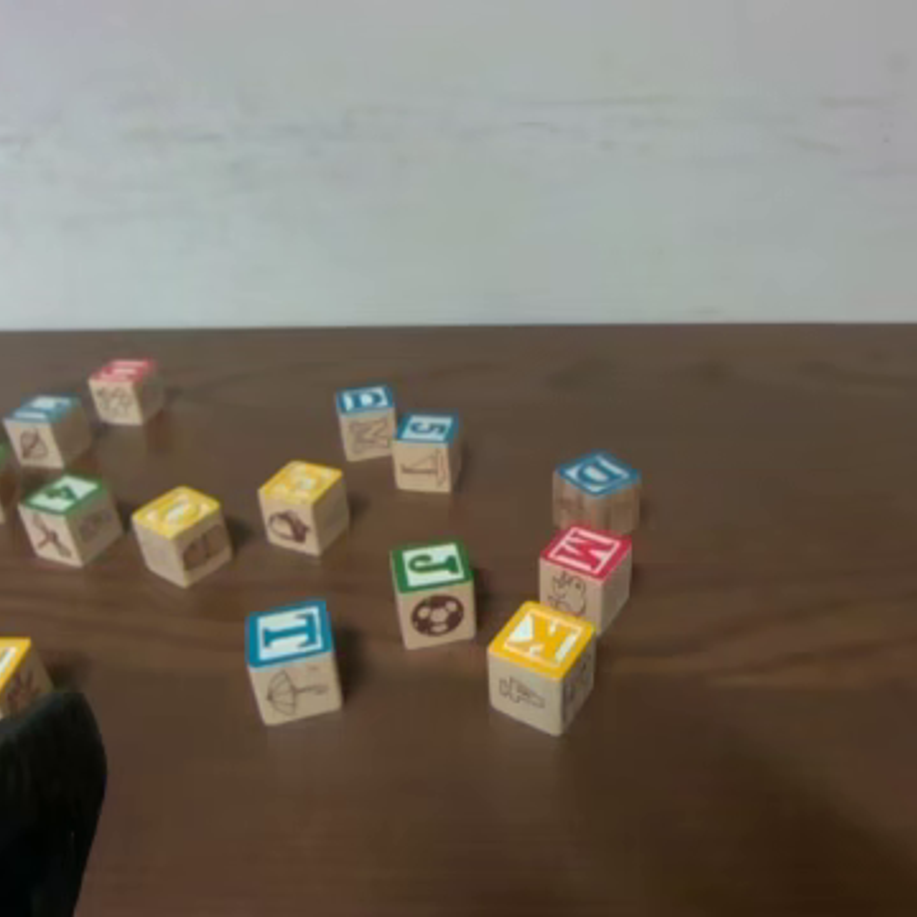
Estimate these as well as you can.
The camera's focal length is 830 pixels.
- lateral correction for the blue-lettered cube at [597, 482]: 4.3 cm to the right
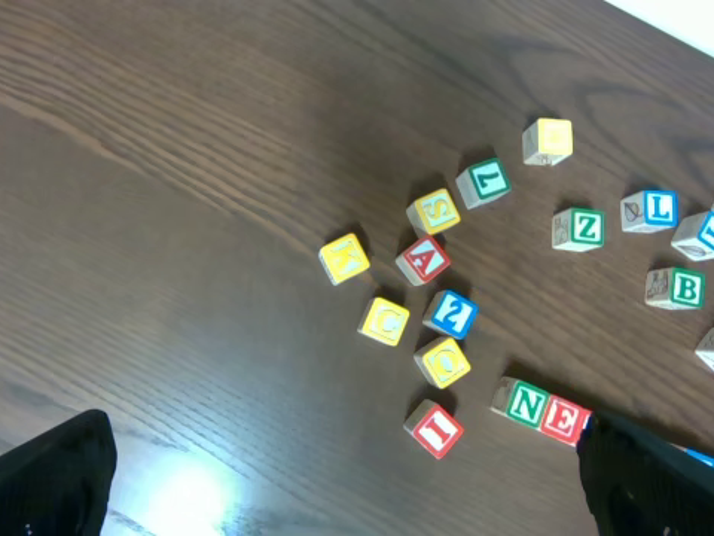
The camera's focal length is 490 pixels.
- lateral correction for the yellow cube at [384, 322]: 3.2 cm to the right
